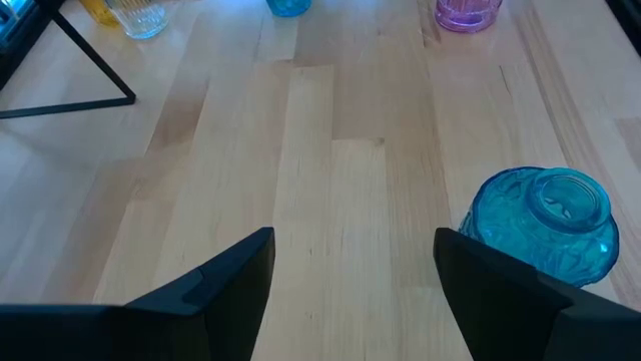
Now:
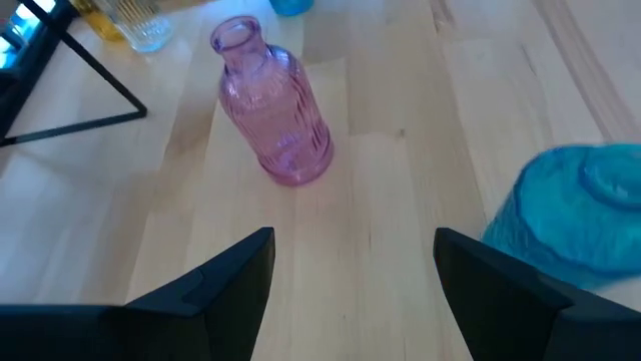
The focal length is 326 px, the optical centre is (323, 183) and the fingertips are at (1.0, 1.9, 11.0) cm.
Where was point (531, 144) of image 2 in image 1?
[500, 161]
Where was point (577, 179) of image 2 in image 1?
[524, 200]
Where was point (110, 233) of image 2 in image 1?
[87, 218]
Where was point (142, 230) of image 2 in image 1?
[121, 217]
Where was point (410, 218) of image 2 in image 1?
[381, 222]
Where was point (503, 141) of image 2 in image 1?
[474, 157]
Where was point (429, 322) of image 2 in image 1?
[389, 323]
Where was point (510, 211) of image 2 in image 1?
[469, 223]
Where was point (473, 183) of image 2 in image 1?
[443, 194]
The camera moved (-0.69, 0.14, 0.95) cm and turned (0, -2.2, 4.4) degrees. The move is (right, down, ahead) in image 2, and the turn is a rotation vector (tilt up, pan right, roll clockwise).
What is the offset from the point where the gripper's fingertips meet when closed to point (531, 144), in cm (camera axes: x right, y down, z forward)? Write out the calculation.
Match in image 1: (500, 161)
Lens distortion: small
Corrected for the turn = (500, 161) rotated by (0, 2.2, -4.4) degrees = (514, 146)
Shift in x = 514 - 531 = -17 px
Pixels from centre = 514 - 323 = 191 px
Depth = (focal length * move right - pixels from centre * move ahead) / shift = (326 * (-0.69) - 191 * 0.95) / (-17) = (-224.94 - 181.45) / (-17) = -406.39 / (-17) = 23.9 cm
Right of the camera ~ 15.5 cm
Down from the camera ~ -2.9 cm
Offset = (right, down, depth) - fingertips = (15.5, -2.9, 23.9) - (1.0, 1.9, 11.0) = (14.5, -4.8, 12.9) cm
Would the fingertips close on that exact spot? no
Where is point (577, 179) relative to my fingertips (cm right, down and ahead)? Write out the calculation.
Match in image 1: (524, 200)
Lens distortion: small
Corrected for the turn = (524, 200) rotated by (0, 2.2, -4.4) degrees = (542, 184)
Shift in x = 542 - 577 = -35 px
Pixels from centre = 542 - 323 = 219 px
Depth = (focal length * move right - pixels from centre * move ahead) / shift = (326 * (-0.69) - 219 * 0.95) / (-35) = (-224.94 - 208.05) / (-35) = -432.99 / (-35) = 12.4 cm
Right of the camera = (x - centre x) * depth / focal length = (577 - 323) * 12.4 / 326 = 9.7 cm
Down from the camera = (y - centre y) * depth / focal length = (179 - 183) * 12.4 / 326 = -0.2 cm
Offset = (right, down, depth) - fingertips = (9.7, -0.2, 12.4) - (1.0, 1.9, 11.0) = (8.7, -2.1, 1.4) cm
Would the fingertips close on that exact spot? no
